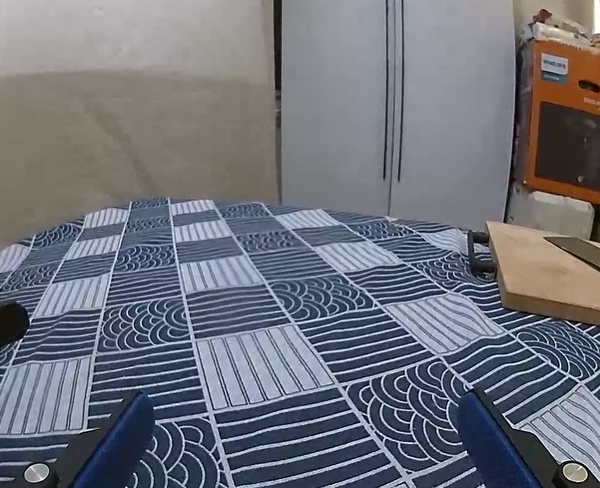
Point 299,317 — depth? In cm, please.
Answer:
About 28.6 centimeters.
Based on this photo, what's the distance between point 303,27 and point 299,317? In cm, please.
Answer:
My estimate is 155.6 centimeters.
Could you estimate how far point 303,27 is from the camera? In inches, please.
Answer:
The camera is 57.7 inches from point 303,27.
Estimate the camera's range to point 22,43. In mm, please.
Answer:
Roughly 394 millimeters from the viewpoint.
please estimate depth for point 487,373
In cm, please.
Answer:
Around 21.0 centimeters.
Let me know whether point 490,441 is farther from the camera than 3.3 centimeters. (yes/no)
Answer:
yes
